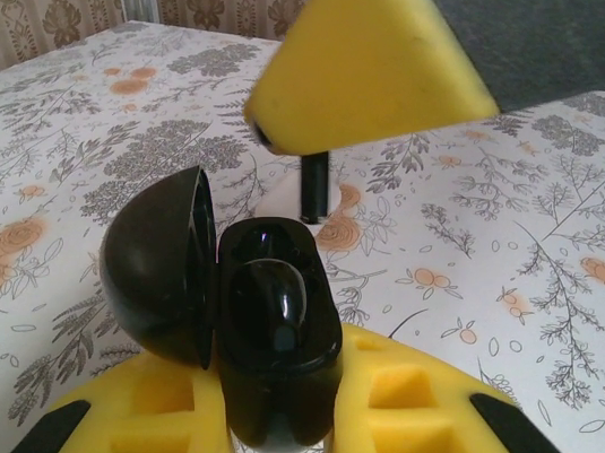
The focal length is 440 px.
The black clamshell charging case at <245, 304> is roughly 0.047 m across.
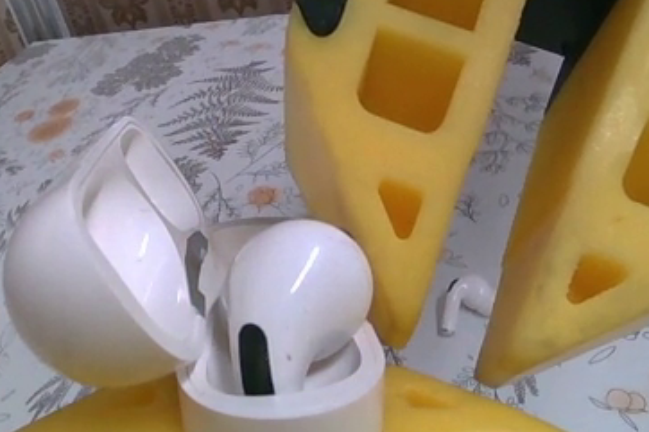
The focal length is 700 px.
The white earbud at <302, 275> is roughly 0.015 m across.
